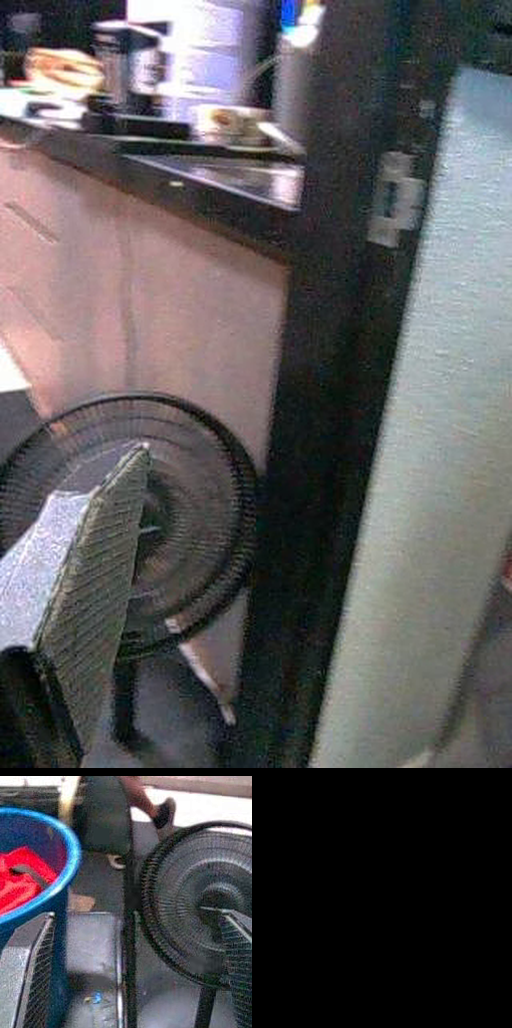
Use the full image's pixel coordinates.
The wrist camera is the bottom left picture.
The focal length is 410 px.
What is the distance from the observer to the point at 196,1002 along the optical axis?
1.169 m

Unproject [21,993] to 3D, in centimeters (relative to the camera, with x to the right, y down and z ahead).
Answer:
(-2.0, 1.8, 7.9)

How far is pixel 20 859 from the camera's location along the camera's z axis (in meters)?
0.647

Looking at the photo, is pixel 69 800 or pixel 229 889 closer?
pixel 69 800

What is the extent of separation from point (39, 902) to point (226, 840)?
442mm

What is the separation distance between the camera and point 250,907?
0.765 m

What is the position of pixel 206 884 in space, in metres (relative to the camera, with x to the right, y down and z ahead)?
(0.153, -0.036, 0.798)

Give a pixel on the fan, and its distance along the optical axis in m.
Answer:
[220, 890], 0.787 m

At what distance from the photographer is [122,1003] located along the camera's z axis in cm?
69.9

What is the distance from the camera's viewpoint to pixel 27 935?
3.79 inches

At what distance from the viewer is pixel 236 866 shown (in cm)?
76.4

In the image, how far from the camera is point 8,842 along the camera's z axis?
0.669m

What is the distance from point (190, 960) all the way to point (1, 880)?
430 mm

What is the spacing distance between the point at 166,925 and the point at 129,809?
25.1cm

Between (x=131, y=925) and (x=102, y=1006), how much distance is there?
7.45 inches

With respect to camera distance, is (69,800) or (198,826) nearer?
(69,800)

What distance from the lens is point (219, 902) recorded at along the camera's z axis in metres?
0.791
